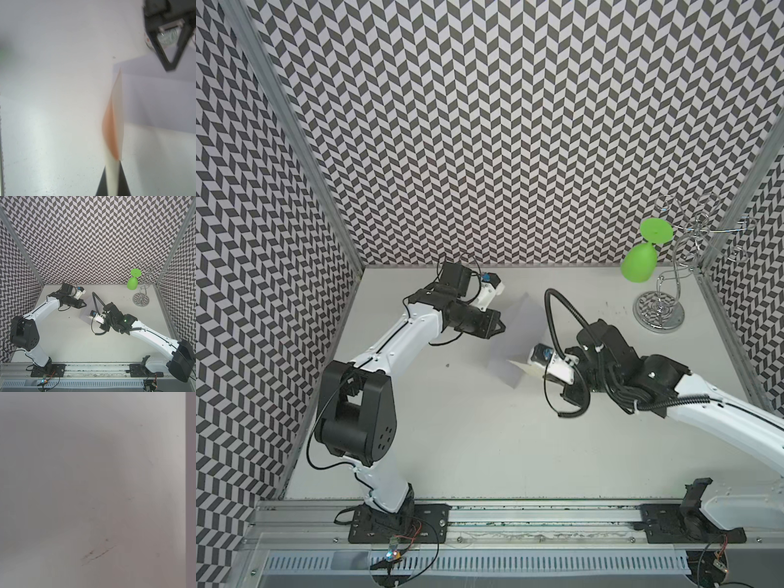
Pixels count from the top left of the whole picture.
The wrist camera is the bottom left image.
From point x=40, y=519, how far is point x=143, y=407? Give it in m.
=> 0.148 m
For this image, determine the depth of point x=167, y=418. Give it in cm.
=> 27.7 cm
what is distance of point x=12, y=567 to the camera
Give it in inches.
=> 8.5 in
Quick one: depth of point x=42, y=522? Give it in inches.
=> 9.0 in
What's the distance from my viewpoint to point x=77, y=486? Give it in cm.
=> 24.2 cm
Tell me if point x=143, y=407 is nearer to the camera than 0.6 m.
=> yes
